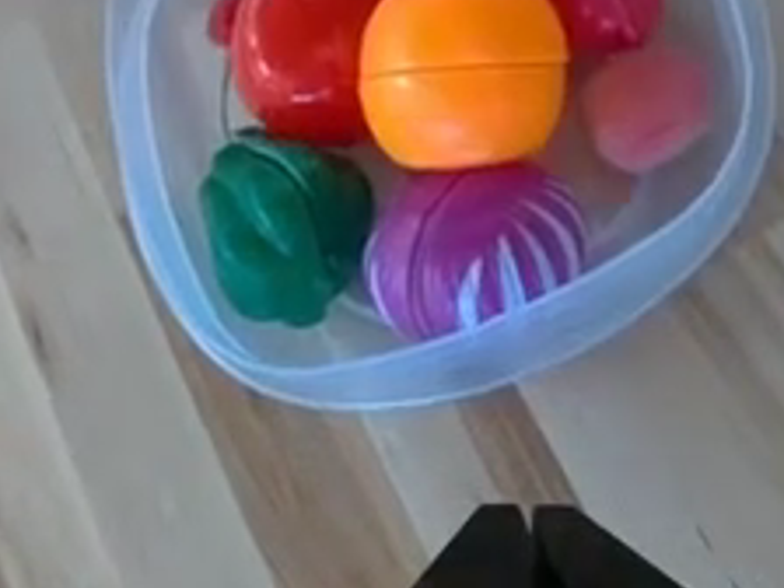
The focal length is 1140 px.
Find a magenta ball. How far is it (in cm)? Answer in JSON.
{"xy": [477, 246], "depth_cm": 27.6}
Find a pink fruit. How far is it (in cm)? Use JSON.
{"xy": [649, 92], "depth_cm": 28.6}
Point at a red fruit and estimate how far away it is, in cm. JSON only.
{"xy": [229, 1], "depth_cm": 32.1}
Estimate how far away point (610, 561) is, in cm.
9.2
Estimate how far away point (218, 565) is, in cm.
30.0
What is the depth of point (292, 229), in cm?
29.3
